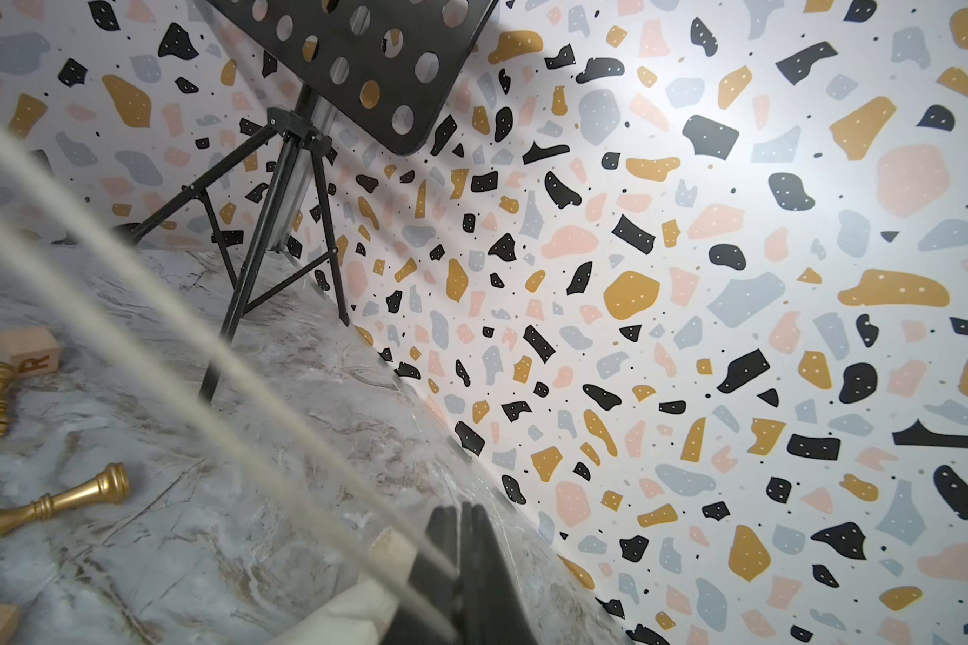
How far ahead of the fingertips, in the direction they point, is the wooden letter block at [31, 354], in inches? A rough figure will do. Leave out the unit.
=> 8
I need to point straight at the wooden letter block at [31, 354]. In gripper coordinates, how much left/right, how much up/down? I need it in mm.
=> left: 375 / down: 78
